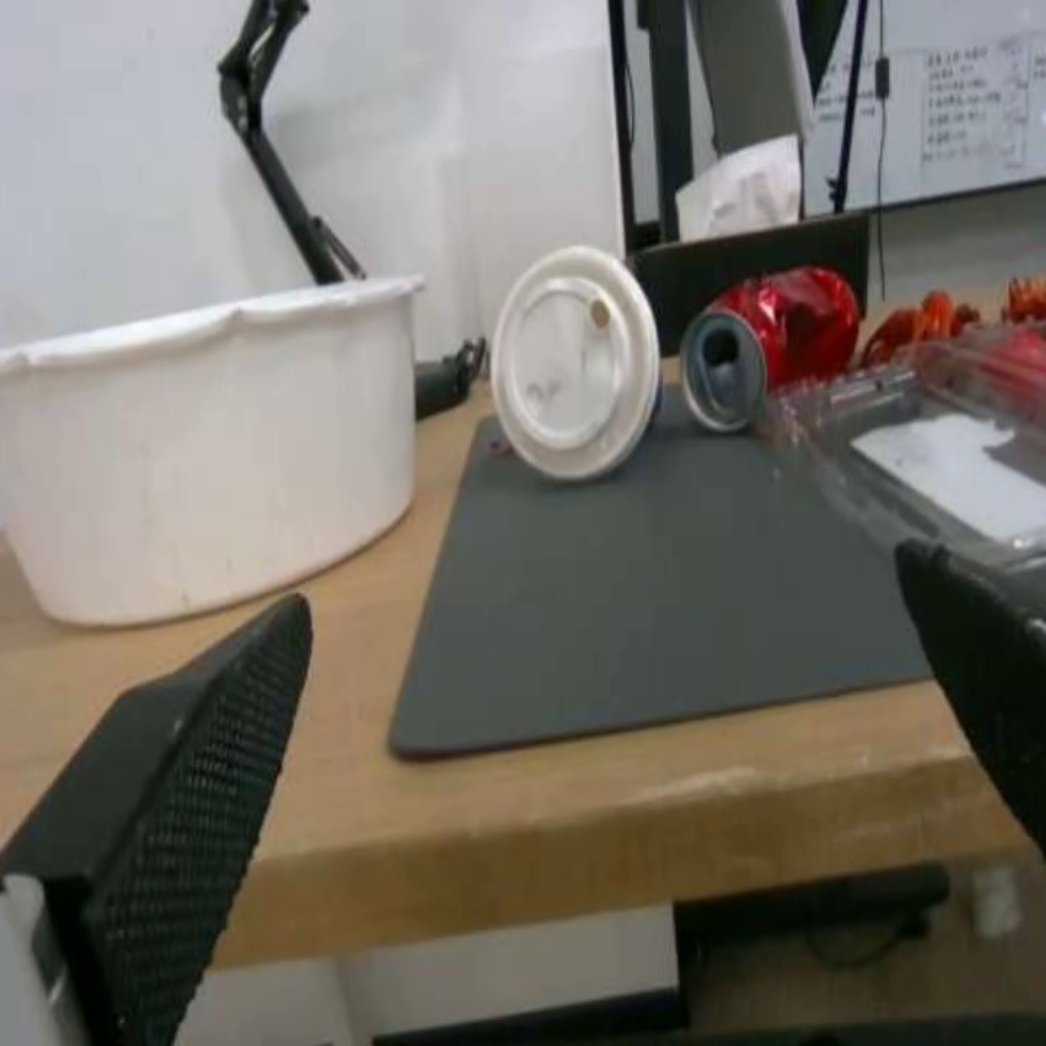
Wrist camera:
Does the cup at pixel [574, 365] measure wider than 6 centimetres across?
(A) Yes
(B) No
A

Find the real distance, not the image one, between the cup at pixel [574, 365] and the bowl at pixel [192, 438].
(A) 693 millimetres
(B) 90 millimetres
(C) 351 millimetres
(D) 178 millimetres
D

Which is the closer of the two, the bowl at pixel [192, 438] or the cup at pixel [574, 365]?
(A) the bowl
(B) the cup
A

